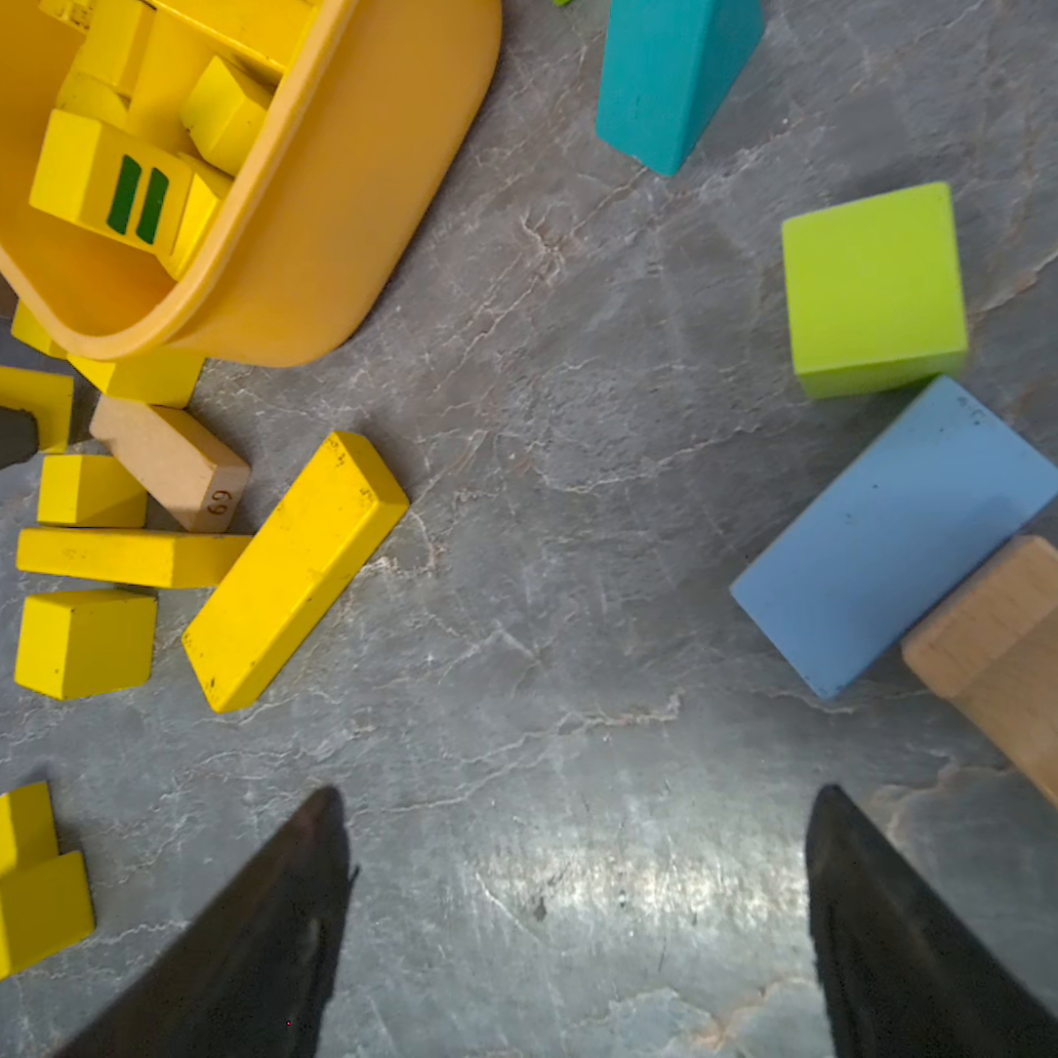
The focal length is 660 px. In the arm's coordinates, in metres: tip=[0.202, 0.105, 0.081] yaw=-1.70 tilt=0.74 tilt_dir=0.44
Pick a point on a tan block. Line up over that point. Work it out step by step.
Tan block: pixel (172, 461)
Where the gripper would land: (701, 724)
Error right in the image: about -0.183 m
Error up in the image: about 0.067 m
Image right, in the arm's axes = (cos(yaw), sin(yaw)) = (cos(-1.70), sin(-1.70)) = (-0.129, -0.992)
Image up, in the arm's axes = (-sin(yaw), cos(yaw)) = (0.992, -0.129)
Move = error right * image right + error up * image up = -0.183 * (-0.129, -0.992) + 0.067 * (0.992, -0.129) = (0.090, 0.173) m
Goal = tip + move = (0.202, 0.105) + (0.090, 0.173) = (0.292, 0.278) m
Length of the move = sqrt(0.090^2 + 0.173^2) = 0.195 m
Lined up to begin with (within 0.02 m)? 0.195 >= 0.02, so no
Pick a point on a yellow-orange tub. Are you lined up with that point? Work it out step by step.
Yellow-orange tub: pixel (359, 191)
Where the gripper would land: (701, 724)
Error right in the image: about -0.079 m
Error up in the image: about 0.126 m
Image right, in the arm's axes = (cos(yaw), sin(yaw)) = (cos(-1.70), sin(-1.70)) = (-0.129, -0.992)
Image up, in the arm's axes = (-sin(yaw), cos(yaw)) = (0.992, -0.129)
Move = error right * image right + error up * image up = -0.079 * (-0.129, -0.992) + 0.126 * (0.992, -0.129) = (0.135, 0.062) m
Goal = tip + move = (0.202, 0.105) + (0.135, 0.062) = (0.337, 0.167) m
Length of the move = sqrt(0.135^2 + 0.062^2) = 0.149 m
Lined up (within 0.02 m)? 0.149 >= 0.02, so no
